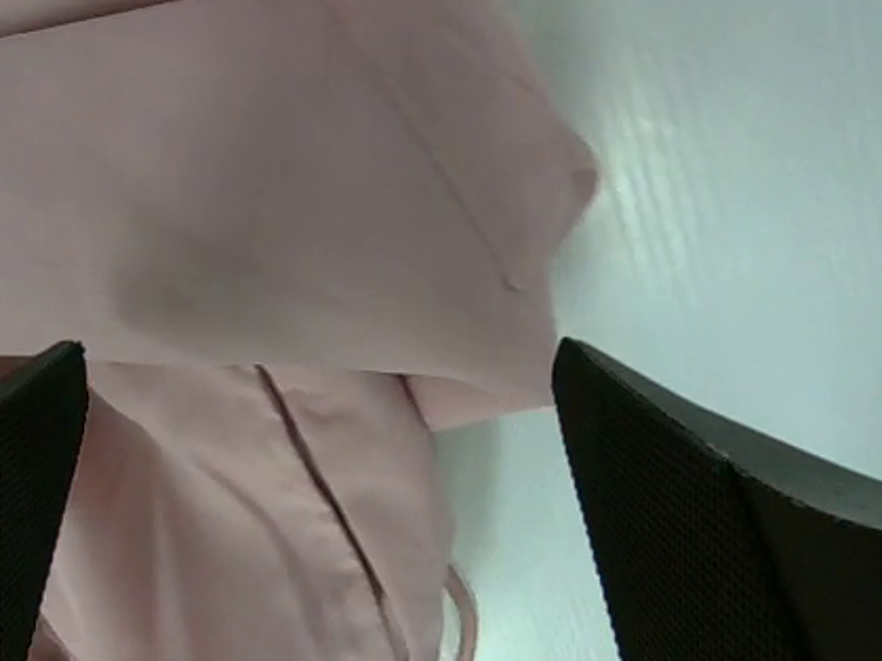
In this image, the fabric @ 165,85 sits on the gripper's left.
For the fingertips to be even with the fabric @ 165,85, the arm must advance 44 millimetres.
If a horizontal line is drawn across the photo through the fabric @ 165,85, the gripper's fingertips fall below it.
